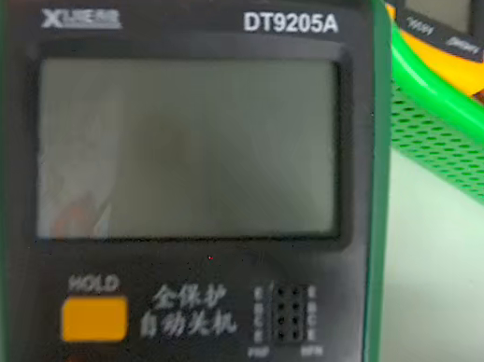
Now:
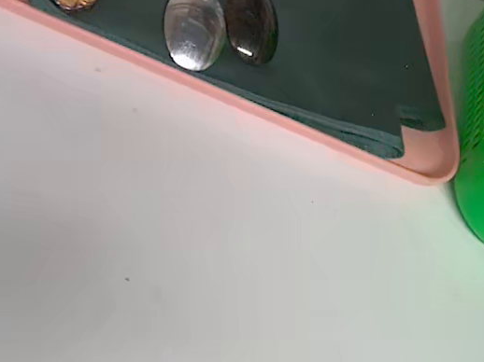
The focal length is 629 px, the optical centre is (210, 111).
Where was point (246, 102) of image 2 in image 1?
out of view
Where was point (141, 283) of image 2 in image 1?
out of view
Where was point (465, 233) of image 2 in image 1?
hidden
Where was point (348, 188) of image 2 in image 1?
hidden
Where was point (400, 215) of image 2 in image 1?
hidden
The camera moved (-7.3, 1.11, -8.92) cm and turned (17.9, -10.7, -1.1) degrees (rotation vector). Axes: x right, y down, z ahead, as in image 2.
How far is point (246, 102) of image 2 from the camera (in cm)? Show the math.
Match in image 1: out of view, so can't triangulate
Depth ≈ 35.2 cm
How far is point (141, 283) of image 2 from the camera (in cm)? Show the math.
Match in image 1: out of view, so can't triangulate
Depth ≈ 28.5 cm
